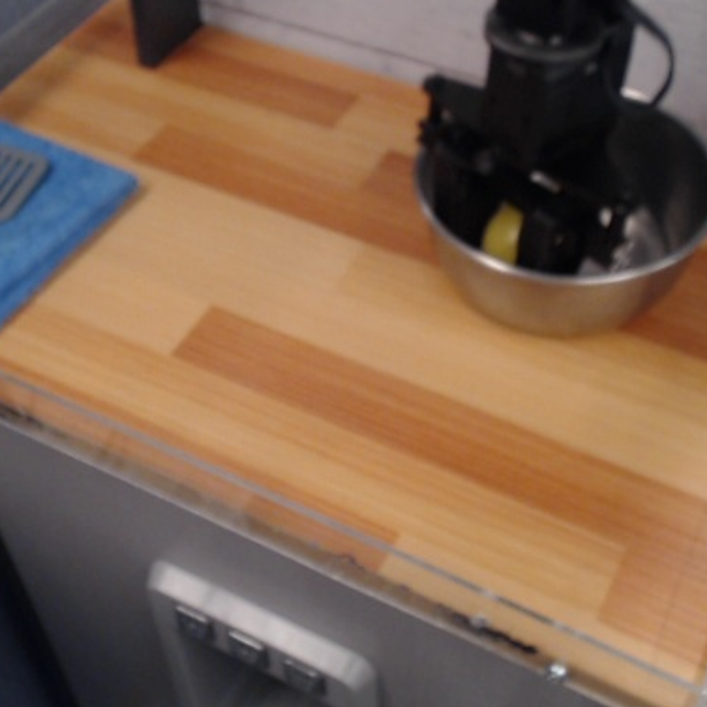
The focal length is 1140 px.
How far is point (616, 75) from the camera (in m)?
0.41
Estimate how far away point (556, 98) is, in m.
0.39
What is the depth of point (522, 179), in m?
0.43
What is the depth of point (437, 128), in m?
0.45
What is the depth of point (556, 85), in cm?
38.6
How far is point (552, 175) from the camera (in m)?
0.40
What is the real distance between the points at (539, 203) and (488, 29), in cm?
7.0
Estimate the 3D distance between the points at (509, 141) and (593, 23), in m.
0.05
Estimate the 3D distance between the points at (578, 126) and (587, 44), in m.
0.04
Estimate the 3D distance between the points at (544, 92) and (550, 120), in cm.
1.4
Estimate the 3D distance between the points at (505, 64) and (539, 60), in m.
0.02
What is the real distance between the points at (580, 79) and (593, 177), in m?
0.03
